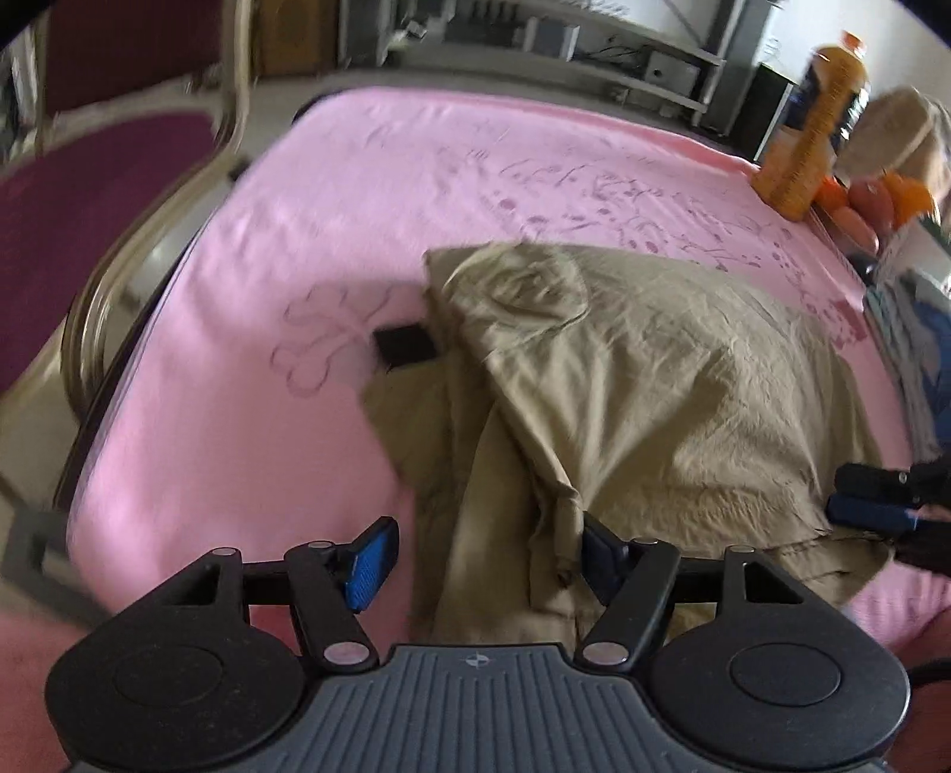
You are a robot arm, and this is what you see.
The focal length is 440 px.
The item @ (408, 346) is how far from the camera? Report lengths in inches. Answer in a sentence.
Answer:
The item @ (408, 346) sits about 7.9 in away.
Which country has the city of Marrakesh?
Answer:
Morocco
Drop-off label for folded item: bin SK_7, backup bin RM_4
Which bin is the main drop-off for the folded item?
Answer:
SK_7
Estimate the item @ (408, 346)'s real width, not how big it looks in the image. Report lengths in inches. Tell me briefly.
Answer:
Somewhere near 1.1 in.
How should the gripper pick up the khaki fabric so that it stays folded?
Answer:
Grip all the layers together
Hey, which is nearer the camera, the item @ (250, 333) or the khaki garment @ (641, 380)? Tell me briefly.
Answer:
Closer: the khaki garment
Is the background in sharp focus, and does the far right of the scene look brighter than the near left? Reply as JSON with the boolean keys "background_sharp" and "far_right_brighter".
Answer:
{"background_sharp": false, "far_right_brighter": true}
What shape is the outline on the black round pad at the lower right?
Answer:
It is a rounded, oval-looking ring.
